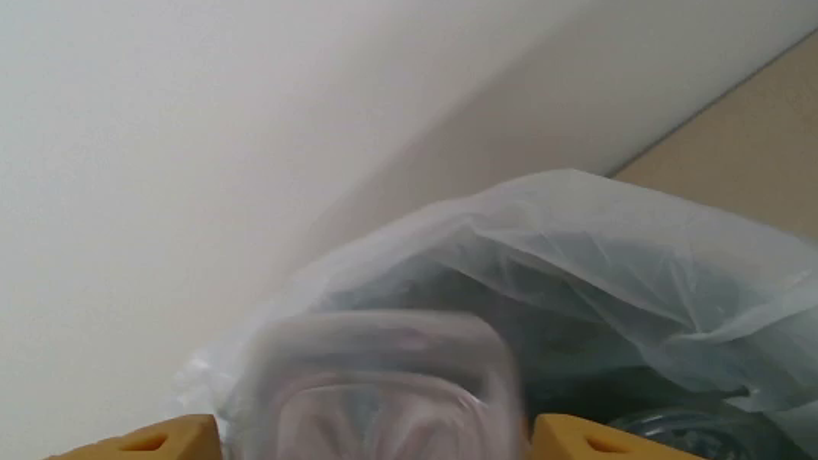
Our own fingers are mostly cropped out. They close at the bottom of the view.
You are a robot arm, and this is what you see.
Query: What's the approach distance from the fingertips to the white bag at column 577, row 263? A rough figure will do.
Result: 6 centimeters
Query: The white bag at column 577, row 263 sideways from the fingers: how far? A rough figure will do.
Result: Right: 5 centimeters
